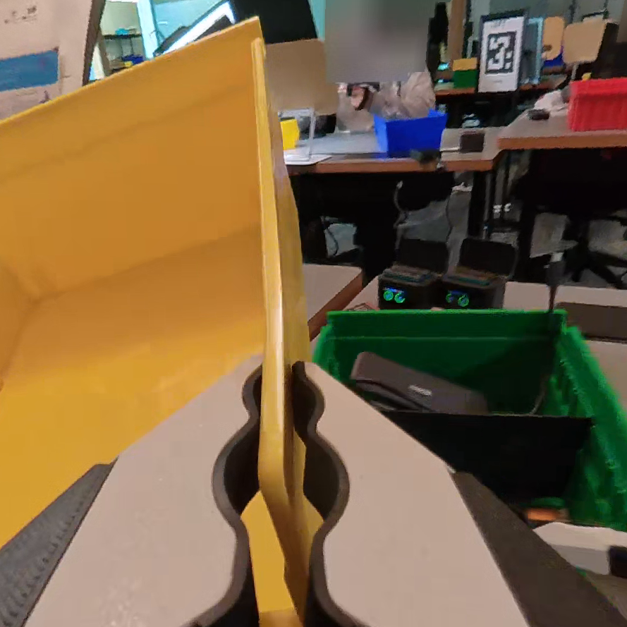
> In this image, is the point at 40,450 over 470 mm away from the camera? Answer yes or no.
No
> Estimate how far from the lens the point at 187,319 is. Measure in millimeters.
That's 302 mm.
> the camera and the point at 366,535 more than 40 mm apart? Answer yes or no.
Yes
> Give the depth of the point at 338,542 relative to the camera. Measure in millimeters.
I'd estimate 76 mm.
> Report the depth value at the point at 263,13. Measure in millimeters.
1989 mm or so.
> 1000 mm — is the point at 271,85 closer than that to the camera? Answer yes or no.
No
